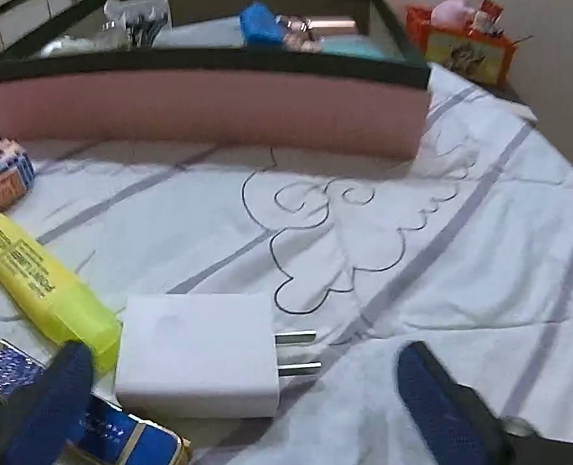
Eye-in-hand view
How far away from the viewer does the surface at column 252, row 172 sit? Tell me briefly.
Roughly 0.20 m from the viewpoint.

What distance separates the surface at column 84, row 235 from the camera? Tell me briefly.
It's roughly 0.17 m from the lens.

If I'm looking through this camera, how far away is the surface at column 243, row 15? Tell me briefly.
Close to 0.24 m.

